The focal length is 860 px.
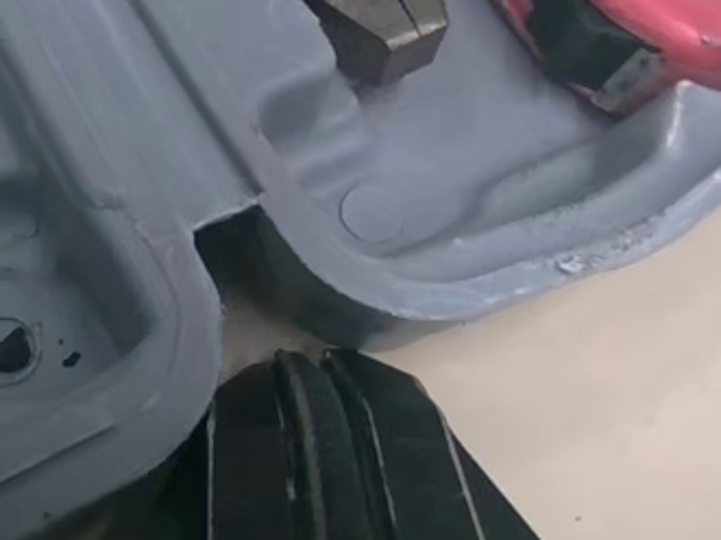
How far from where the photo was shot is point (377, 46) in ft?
0.355

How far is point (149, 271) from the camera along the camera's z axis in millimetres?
80

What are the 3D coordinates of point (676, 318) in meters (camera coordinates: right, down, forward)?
(0.043, 0.007, 0.127)

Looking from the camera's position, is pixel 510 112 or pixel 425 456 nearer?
pixel 425 456

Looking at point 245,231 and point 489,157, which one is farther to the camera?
point 489,157

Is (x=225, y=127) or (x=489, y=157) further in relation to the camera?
(x=489, y=157)

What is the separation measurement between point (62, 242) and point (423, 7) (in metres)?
0.055

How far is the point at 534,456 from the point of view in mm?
114

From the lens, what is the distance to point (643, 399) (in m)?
0.121

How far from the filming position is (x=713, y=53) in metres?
0.113

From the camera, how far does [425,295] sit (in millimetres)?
87

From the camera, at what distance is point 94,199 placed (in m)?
0.082

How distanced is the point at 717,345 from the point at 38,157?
0.095 m

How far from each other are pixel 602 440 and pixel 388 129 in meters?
0.049

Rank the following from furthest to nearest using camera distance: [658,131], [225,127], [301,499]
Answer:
1. [658,131]
2. [225,127]
3. [301,499]

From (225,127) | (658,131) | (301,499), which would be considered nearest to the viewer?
(301,499)

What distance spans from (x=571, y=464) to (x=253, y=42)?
2.59 inches

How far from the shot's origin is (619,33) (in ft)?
0.377

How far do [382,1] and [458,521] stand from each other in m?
0.068

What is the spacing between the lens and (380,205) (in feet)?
0.355

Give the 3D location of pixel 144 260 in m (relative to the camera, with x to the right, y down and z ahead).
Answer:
(-0.021, -0.001, 0.081)

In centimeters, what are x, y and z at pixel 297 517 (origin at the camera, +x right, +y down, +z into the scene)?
(-0.5, 1.8, 6.4)
